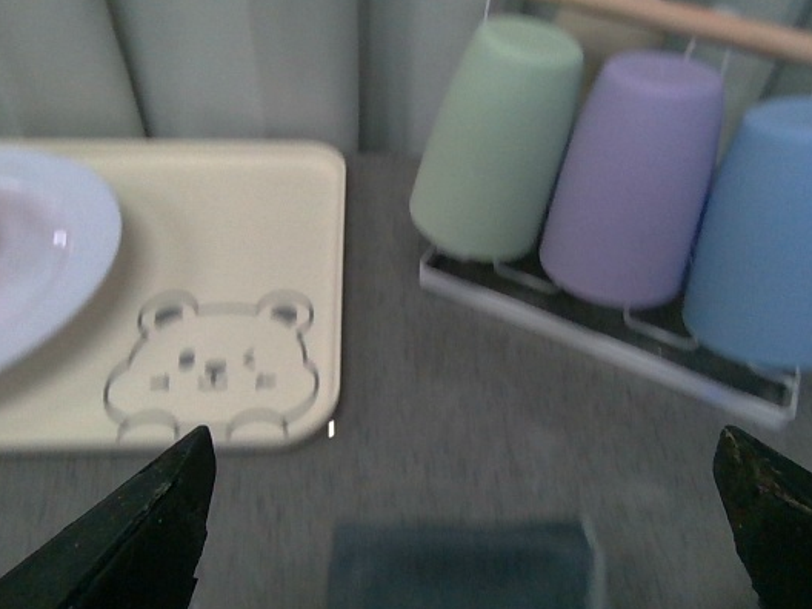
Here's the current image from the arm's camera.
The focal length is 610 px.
How much do the fingers need to go left or right to get in line with the plate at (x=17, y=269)? Give it in centimetres.
From here, 25.9 cm to the left.
If we only count the gripper's forward direction, how far is the grey cloth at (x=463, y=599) from the fingertips? Give it in centimetres.
8.4 cm from the fingertips.
I'd like the distance from the camera to the plate. Give it in centimetres.
Estimated at 39.6 cm.
Using the camera on the wrist, should the hand be nudged up or down to point right at the grey cloth?
Camera frame says down.
Could you tell me how far to the left or right the grey cloth is from the fingers? Give it in centimetres.
Should be 1.8 cm to the right.
